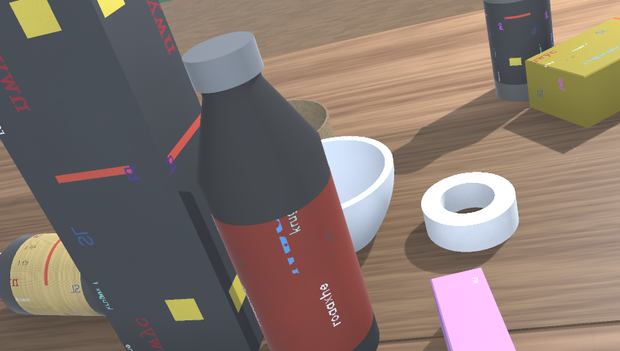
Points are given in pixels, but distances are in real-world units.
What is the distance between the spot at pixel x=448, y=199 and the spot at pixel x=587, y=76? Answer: Roughly 131 mm.
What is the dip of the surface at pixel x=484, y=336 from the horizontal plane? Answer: Roughly 0 degrees.
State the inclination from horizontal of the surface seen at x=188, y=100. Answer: Roughly 90 degrees.
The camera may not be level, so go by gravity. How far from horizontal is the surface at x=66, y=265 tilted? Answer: Roughly 39 degrees.
